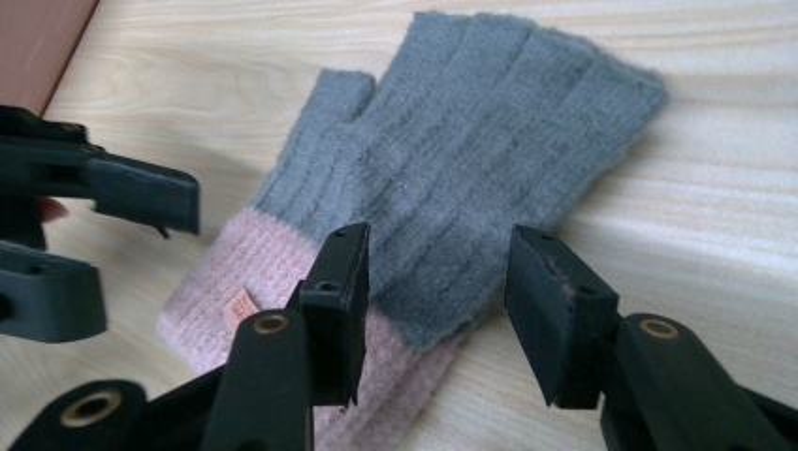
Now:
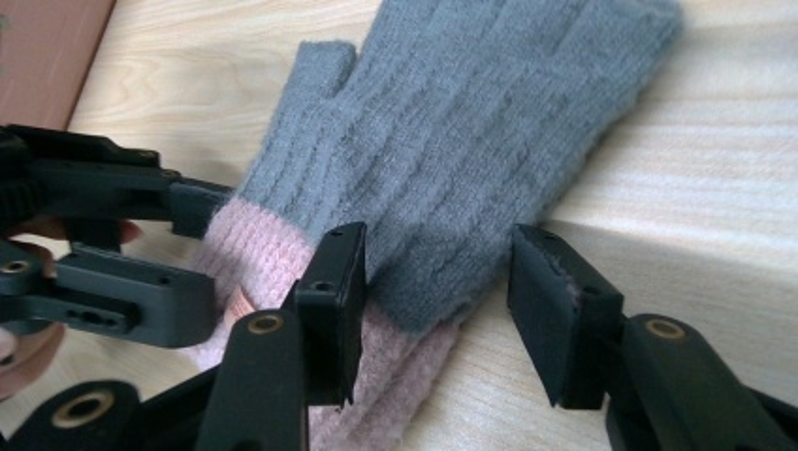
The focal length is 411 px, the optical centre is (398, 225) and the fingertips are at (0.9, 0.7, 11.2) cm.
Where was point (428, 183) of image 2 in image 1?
[436, 209]
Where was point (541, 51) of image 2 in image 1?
[546, 104]
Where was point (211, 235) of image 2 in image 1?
[223, 240]
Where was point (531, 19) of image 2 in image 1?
[540, 76]
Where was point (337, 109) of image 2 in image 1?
[355, 133]
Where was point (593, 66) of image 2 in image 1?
[591, 121]
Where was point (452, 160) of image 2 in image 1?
[460, 190]
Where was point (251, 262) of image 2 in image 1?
[261, 268]
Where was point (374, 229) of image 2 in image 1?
[383, 244]
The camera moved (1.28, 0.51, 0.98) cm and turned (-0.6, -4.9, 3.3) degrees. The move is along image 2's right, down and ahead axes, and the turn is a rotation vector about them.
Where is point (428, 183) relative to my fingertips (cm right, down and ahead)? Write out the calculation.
In image 1: (436, 209)
Lens distortion: small
Without the rotation = (436, 209) rotated by (0.6, 4.9, -3.3) degrees = (471, 201)
Disparity in x = 471 − 428 = 43 px
Pixels from centre = 471 − 398 = 73 px
Depth = (focal length × move right − pixels from centre × move ahead) / disparity = (411 × 1.28 − 73 × 0.98) / 43 = (526.08 − 71.54) / 43 = 454.54 / 43 = 10.6 cm
Right of the camera = (x − centre x) × depth / focal length = (428 − 398) × 10.6 / 411 = 0.8 cm
Down from the camera = (y − centre y) × depth / focal length = (183 − 225) × 10.6 / 411 = -1.1 cm
From the fingertips = (right, down, depth) − fingertips = (0.8, -1.1, 10.6) − (0.9, 0.7, 11.2) = (-0.1, -1.8, -0.6) cm
Between the fingers? no
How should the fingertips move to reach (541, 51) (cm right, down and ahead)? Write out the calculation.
In image 1: (546, 104)
Lens distortion: small
Without the rotation = (546, 104) rotated by (0.6, 4.9, -3.3) degrees = (580, 85)
Disparity in x = 580 − 541 = 39 px
Pixels from centre = 580 − 398 = 182 px
Depth = (focal length × move right − pixels from centre × move ahead) / disparity = (411 × 1.28 − 182 × 0.98) / 39 = (526.08 − 178.36) / 39 = 347.72 / 39 = 8.9 cm
Right of the camera = (x − centre x) × depth / focal length = (541 − 398) × 8.9 / 411 = 3.1 cm
Down from the camera = (y − centre y) × depth / focal length = (51 − 225) × 8.9 / 411 = -3.8 cm
From the fingertips = (right, down, depth) − fingertips = (3.1, -3.8, 8.9) − (0.9, 0.7, 11.2) = (2.2, -4.5, -2.3) cm
Between the fingers? no
